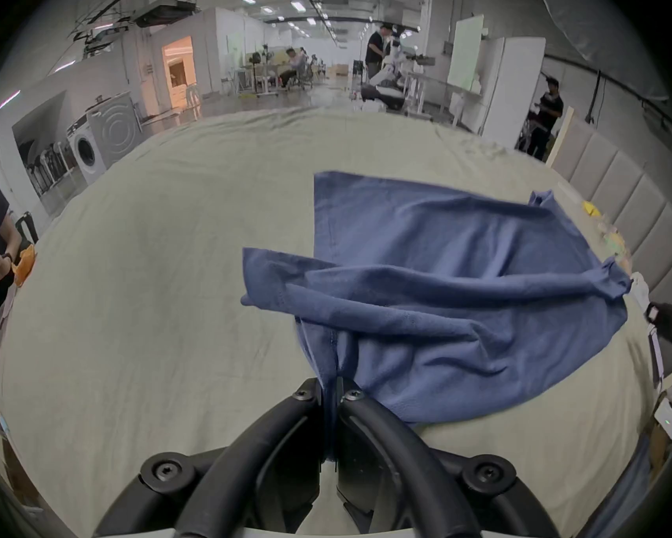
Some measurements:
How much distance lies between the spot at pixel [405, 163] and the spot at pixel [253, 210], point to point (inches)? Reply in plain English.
Taking depth into account, the spot at pixel [405, 163] and the spot at pixel [253, 210] are 11.6 inches apart.
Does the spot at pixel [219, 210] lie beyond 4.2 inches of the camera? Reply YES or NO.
YES
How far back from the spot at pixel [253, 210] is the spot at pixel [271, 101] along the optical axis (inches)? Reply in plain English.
Along the depth axis, the spot at pixel [271, 101] lies beyond the spot at pixel [253, 210] by 122.0 inches.
